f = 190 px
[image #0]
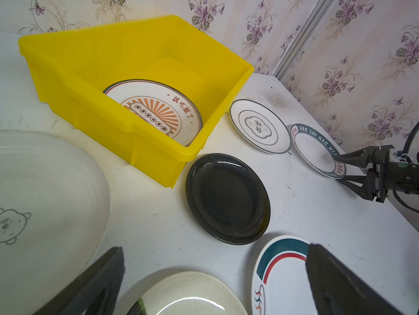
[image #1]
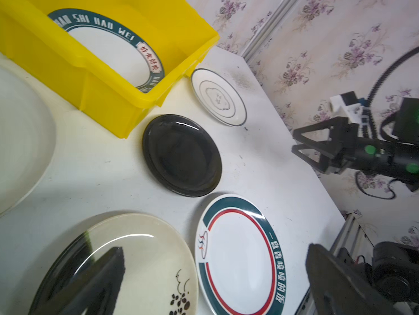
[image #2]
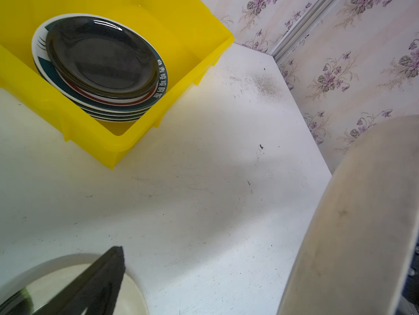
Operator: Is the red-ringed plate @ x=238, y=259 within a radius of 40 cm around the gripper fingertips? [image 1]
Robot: yes
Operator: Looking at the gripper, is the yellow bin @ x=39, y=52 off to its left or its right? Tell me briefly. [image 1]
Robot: Confirmed: left.
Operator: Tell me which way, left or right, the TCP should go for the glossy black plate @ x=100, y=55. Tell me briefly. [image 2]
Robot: Looks like left.
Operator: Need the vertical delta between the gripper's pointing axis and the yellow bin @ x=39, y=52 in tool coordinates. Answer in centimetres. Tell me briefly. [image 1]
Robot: About 8.3 cm up.
